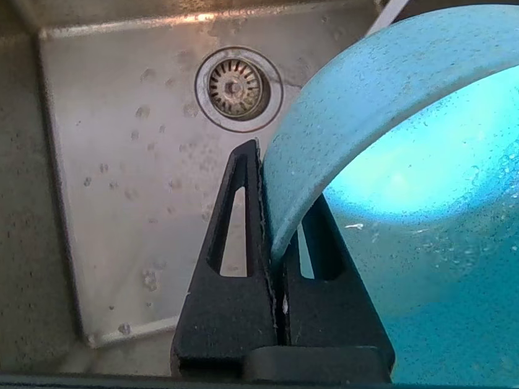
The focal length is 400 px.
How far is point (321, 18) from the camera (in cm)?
57.7
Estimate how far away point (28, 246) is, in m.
0.35
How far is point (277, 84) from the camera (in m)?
0.54
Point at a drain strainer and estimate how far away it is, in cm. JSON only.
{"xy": [239, 83], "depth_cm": 53.7}
